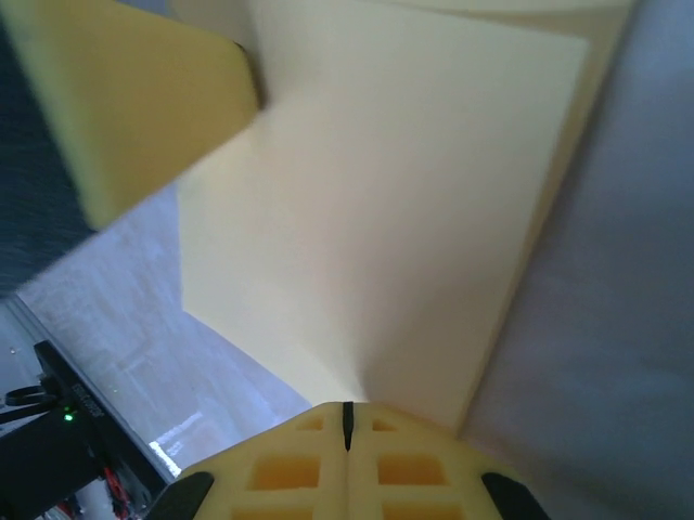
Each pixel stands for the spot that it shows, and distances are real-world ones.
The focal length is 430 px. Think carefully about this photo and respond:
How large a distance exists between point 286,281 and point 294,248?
0.035ft

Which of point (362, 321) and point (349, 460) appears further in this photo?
point (362, 321)

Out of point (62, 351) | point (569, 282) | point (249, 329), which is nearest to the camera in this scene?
point (569, 282)

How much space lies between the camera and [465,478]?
62 millimetres

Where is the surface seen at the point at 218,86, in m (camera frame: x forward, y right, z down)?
(0.077, -0.023, -0.032)

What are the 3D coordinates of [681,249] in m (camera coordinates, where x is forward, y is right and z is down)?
(0.050, 0.040, -0.002)

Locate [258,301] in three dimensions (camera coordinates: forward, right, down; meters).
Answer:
(0.116, -0.024, 0.010)

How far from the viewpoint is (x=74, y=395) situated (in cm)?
32.1

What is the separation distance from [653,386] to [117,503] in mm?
371

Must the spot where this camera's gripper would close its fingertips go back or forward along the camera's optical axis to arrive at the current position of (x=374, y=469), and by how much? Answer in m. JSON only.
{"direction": "back", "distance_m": 0.027}

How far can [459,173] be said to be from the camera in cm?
6.5

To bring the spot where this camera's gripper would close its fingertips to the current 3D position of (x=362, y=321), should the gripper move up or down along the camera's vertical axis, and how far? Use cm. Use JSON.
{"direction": "up", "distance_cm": 2.3}

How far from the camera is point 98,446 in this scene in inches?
11.90

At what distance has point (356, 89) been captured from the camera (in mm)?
72

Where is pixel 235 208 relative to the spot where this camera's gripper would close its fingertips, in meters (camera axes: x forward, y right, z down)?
(0.014, -0.029, -0.049)

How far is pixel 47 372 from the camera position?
36.2 cm

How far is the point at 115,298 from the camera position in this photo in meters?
0.199

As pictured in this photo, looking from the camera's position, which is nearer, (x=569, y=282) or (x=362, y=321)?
(x=569, y=282)

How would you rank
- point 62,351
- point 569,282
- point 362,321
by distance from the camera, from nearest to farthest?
point 569,282 → point 362,321 → point 62,351

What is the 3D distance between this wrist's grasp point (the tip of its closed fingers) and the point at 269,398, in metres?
0.047

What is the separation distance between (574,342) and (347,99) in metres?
0.054

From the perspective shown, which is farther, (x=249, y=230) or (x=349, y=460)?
(x=249, y=230)

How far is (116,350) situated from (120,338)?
0.78 inches

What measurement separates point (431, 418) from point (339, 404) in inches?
0.75

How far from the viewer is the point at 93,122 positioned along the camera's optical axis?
0.197ft

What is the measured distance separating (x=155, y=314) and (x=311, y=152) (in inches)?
4.72

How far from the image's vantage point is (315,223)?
9.0cm
